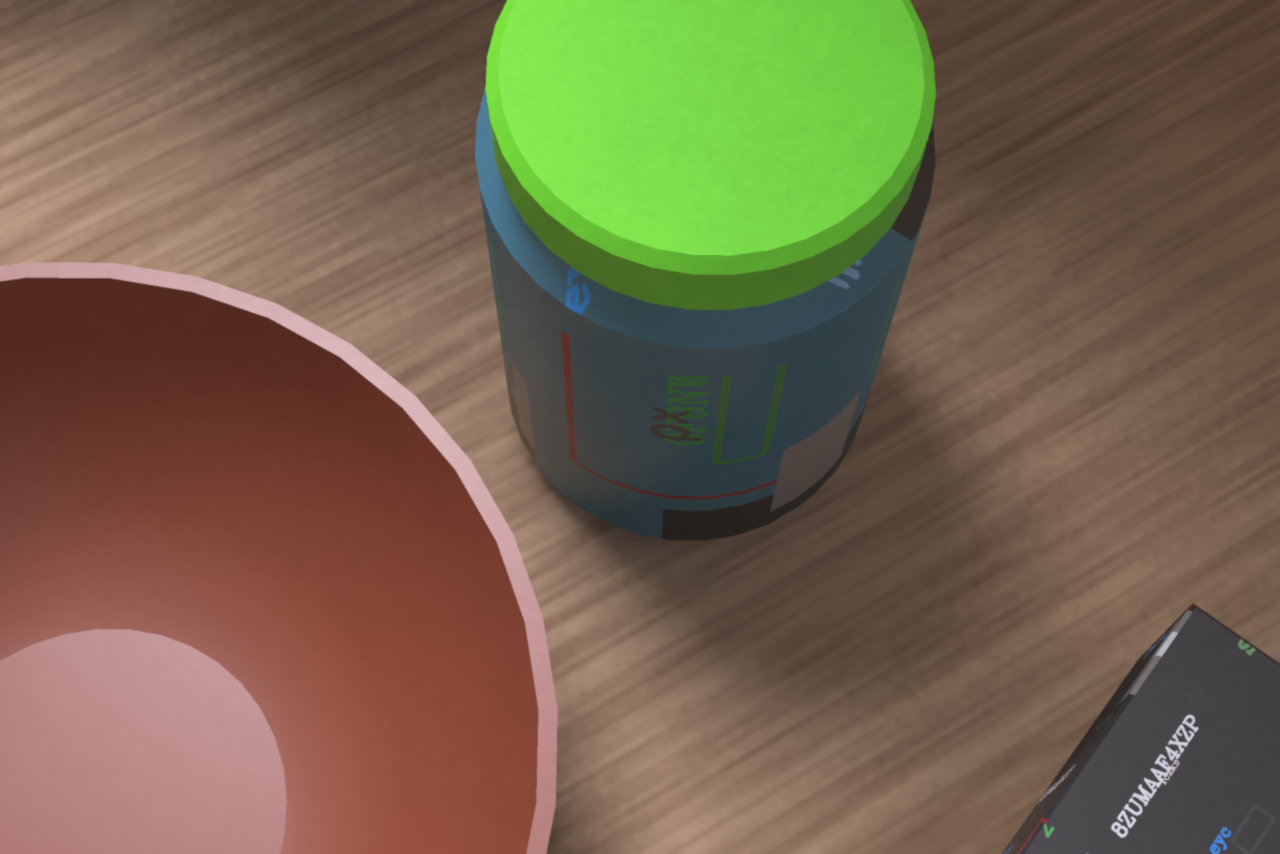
Going straight from the surface at (590,403) to the jar at (699,242) covers 5.4 cm.
The surface at (77,694) is at a depth of 33.6 cm.
Straight-line distance, the surface at (168,581) to the surface at (77,694): 2.6 cm.
The depth at the jar at (699,242) is 25.3 cm.
The segment joining the surface at (503,45) and the surface at (170,420) has a length of 11.0 cm.
From the look of it, the surface at (590,403) is 29.9 cm from the camera.
From the camera's viewpoint, the farther of the surface at (861,73) and the surface at (170,420) is the surface at (170,420).
Given the surface at (168,581) and the surface at (503,45), the farther one from the lens is the surface at (168,581).
